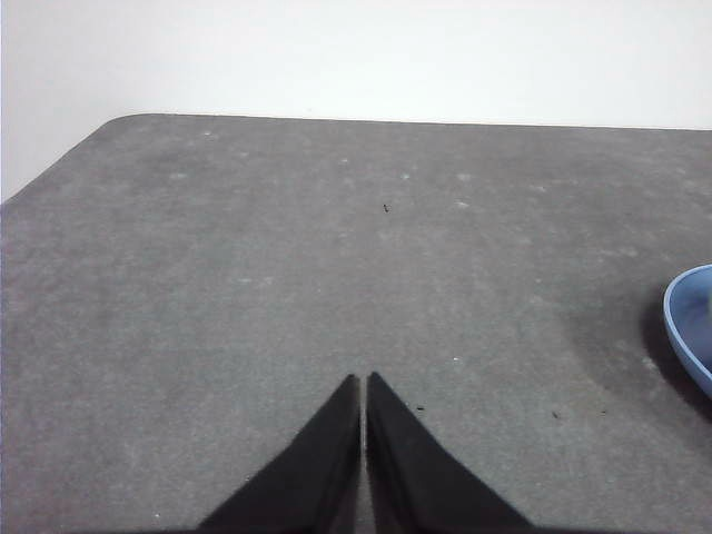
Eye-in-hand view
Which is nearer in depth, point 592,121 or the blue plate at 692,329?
Looking at point 592,121 and the blue plate at 692,329, what sits nearer the lens is the blue plate at 692,329.

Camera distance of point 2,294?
Along the camera's viewing axis, point 2,294 is 34 centimeters out.

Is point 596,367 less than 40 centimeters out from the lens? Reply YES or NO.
YES

